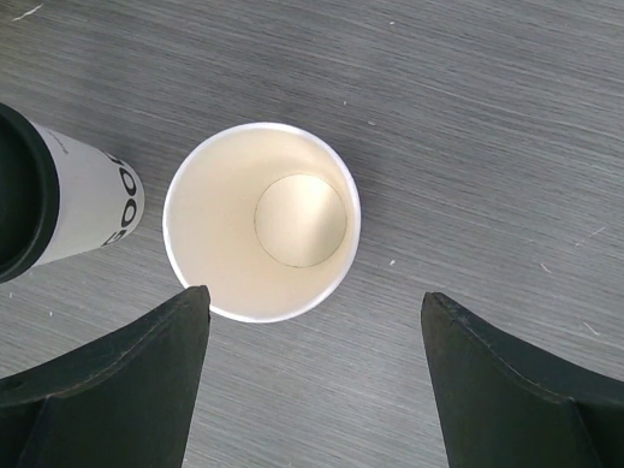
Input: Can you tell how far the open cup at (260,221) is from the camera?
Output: It's roughly 310 mm from the lens.
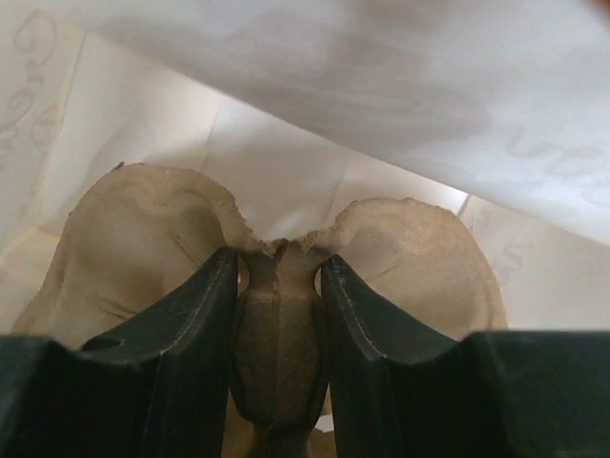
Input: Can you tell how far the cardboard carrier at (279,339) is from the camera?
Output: It's roughly 116 mm from the lens.
